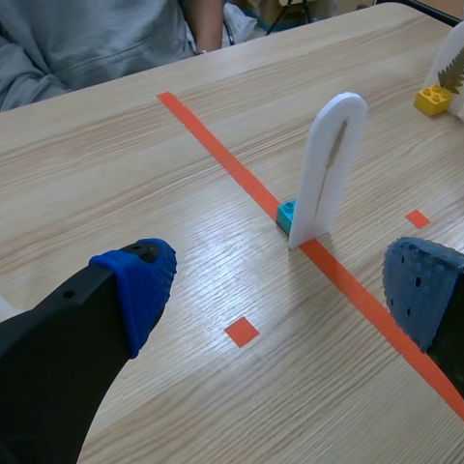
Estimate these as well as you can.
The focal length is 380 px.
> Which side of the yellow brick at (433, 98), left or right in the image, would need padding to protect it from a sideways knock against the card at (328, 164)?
left
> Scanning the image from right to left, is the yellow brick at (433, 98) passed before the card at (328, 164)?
yes
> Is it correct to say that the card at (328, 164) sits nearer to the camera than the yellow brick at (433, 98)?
yes
